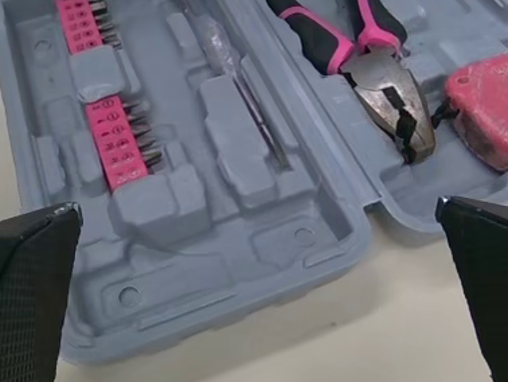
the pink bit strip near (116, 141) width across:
1.6 centimetres.
